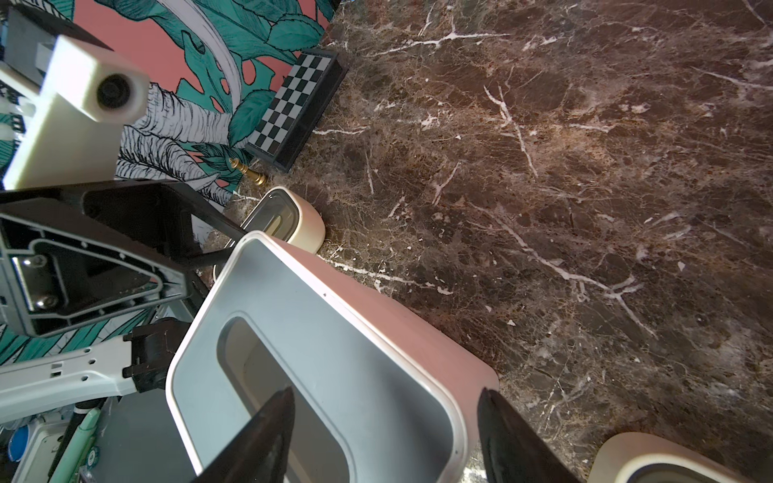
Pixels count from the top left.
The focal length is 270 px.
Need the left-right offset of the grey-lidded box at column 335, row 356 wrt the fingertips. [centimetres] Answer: left by 2.4
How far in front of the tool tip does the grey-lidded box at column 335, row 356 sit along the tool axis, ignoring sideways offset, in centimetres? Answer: 3.4
